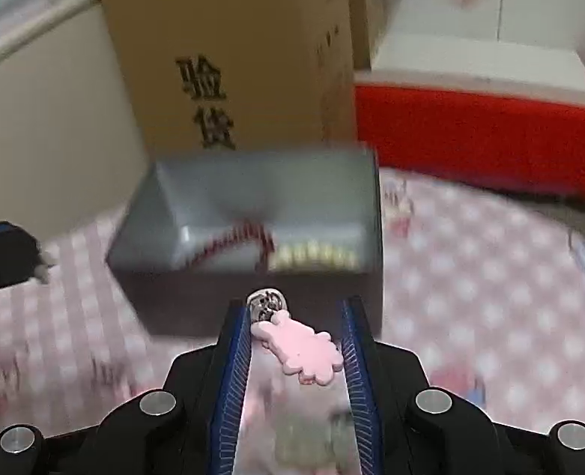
What depth does the camera see the pink bunny charm @ (305,350) at? In centimeters, please. Reply in plain English.
Roughly 13.1 cm from the viewpoint.
Camera-to-box @ (200,297) range? In centimeters, please. Reply in plain English.
It's 23.7 cm away.
Taking depth into account, what's the distance between point (7,169) and the pink bunny charm @ (305,350)? In centimeters, please. Reply in plain English.
Around 83.0 cm, point to point.
Can you tell if point (277,86) is more than 180 cm away from the camera? (Y/N)
N
How far does the camera sit from point (455,339)? In centimeters, please. Reply in plain English.
The depth is 24.9 cm.
Estimate the camera's range to point (88,4). In centimeters, please. Reply in plain English.
About 83.0 cm from the camera.
Distance, the box @ (200,297) to point (10,73)? In centimeters, please. Reply in plain English.
Straight line: 73.7 cm.
Please identify which of point (352,180) and point (483,13) is nearest the camera. Reply in plain English.
Point (352,180) is nearer the lens.
